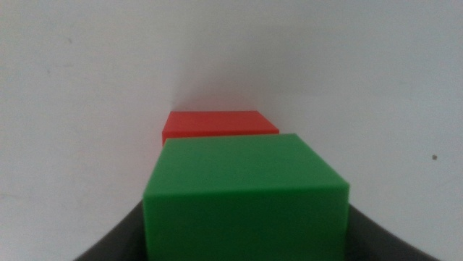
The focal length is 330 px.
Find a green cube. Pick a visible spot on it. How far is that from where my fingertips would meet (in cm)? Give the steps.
Where the fingertips would meet: at (245, 211), depth ≈ 11.9 cm
Green cube: at (247, 195), depth ≈ 8.3 cm
Forward = object depth − fingertip depth = 8.3 − 11.9 = -3.6 cm
Right of the fingertips ≈ -0.1 cm
Down from the fingertips ≈ -1.3 cm
Straight-line distance = √(forward² + right² + down²) = √((-3.6)² + (-0.1)² + (-1.3)²) = 3.8 cm
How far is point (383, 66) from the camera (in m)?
0.178
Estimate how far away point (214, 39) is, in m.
0.165
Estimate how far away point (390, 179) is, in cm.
19.3
